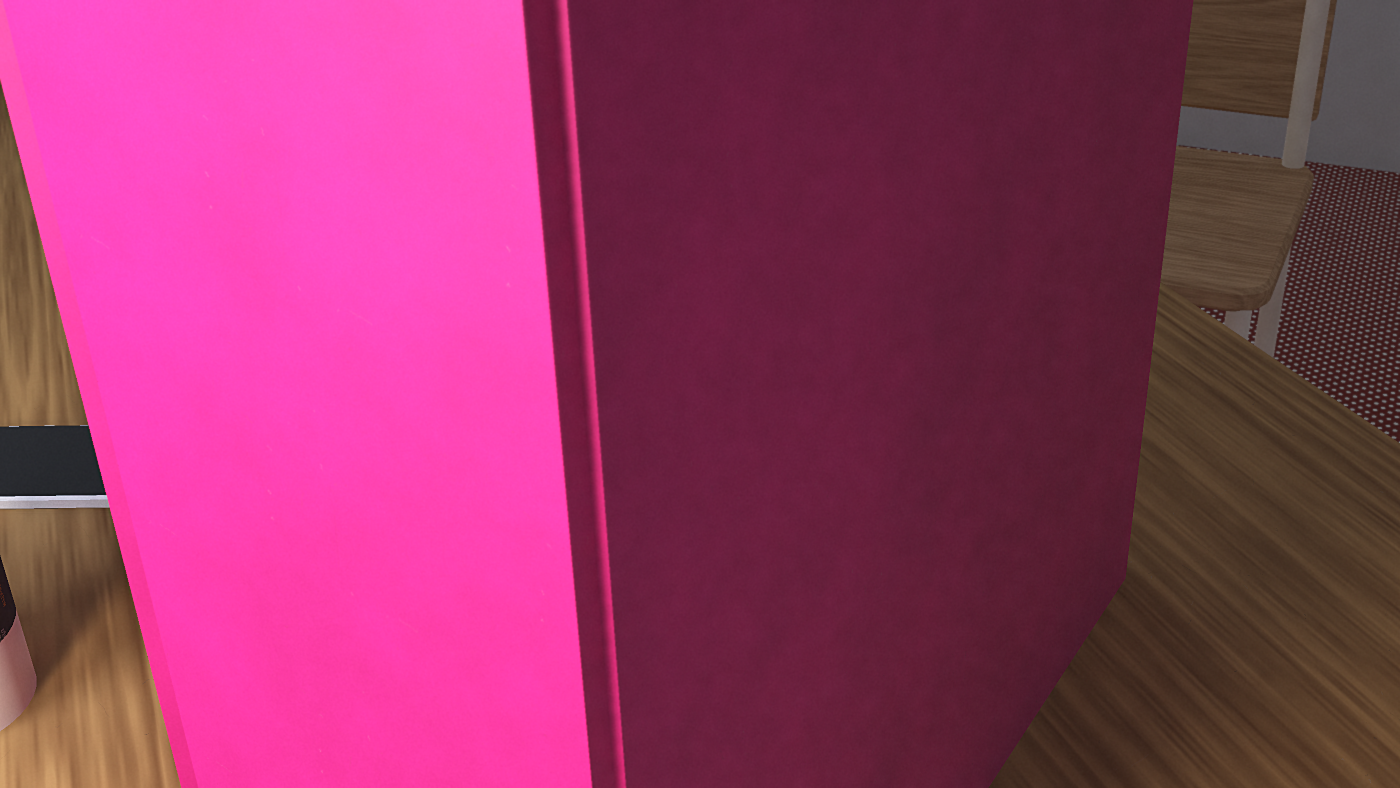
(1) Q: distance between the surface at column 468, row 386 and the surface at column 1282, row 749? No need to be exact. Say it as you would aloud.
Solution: Nineteen inches
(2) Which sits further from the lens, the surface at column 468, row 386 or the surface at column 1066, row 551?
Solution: The surface at column 1066, row 551
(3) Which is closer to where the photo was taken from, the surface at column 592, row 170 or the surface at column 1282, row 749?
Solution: The surface at column 592, row 170
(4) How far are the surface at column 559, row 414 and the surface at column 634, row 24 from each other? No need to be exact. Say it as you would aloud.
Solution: Three inches
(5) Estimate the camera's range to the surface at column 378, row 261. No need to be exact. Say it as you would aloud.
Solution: Fourteen inches
